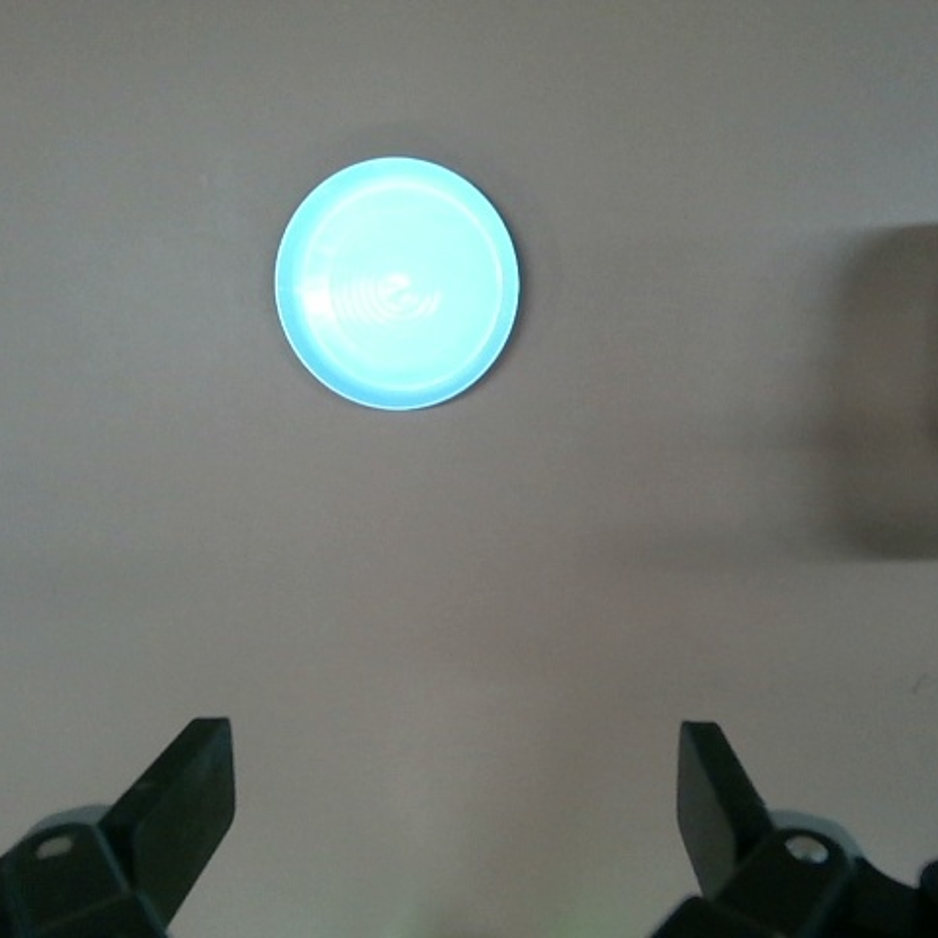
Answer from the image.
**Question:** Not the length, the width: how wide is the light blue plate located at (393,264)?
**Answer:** 18.4 centimeters

